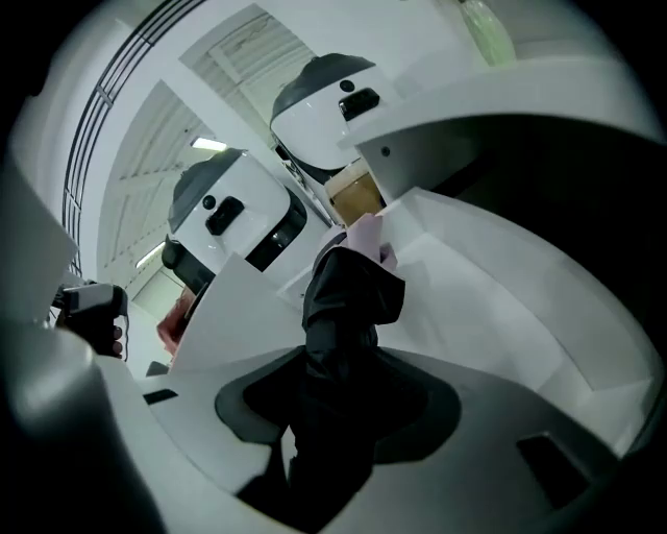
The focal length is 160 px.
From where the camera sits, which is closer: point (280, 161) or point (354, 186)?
point (354, 186)

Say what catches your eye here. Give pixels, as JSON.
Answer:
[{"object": "umbrella", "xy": [349, 291]}]

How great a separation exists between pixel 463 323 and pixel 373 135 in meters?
0.223

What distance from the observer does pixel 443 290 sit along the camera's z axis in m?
0.192

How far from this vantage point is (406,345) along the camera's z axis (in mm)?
182

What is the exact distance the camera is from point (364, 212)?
392 millimetres

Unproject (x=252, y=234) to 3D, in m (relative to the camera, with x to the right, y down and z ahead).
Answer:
(-0.363, -0.154, 0.656)

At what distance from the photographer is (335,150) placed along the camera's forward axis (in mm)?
528

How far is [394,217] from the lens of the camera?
0.837 feet

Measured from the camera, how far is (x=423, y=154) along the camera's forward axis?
22.0 centimetres

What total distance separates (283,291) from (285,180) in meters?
0.771

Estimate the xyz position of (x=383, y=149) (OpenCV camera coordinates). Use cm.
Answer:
(7.9, -18.7, 20.6)

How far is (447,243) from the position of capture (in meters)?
0.220

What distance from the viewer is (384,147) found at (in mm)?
205

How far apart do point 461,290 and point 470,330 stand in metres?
0.055

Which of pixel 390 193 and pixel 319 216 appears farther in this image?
pixel 319 216

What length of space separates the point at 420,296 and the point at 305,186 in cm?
84.9

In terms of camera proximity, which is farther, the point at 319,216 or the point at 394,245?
the point at 319,216
